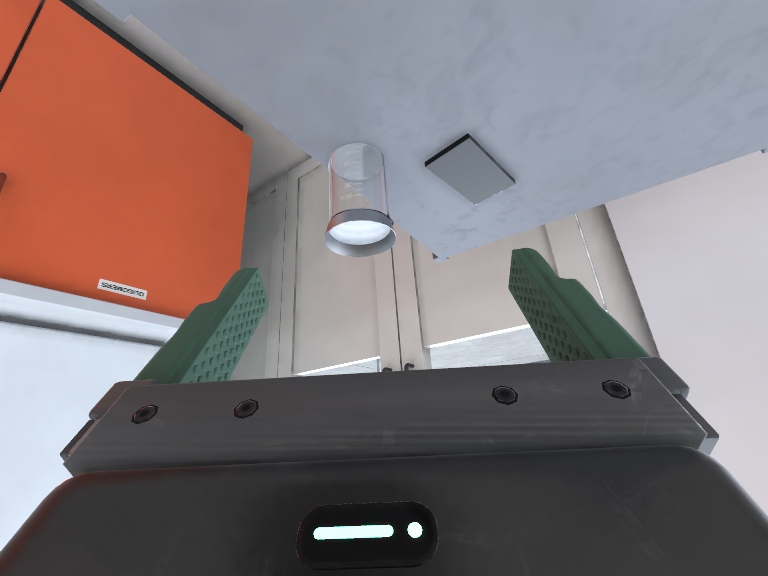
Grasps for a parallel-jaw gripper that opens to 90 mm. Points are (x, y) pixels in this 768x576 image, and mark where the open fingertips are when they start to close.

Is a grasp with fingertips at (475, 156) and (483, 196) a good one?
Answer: No

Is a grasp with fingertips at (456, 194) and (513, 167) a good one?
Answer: Yes

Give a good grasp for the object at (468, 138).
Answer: [[444, 187], [502, 153]]

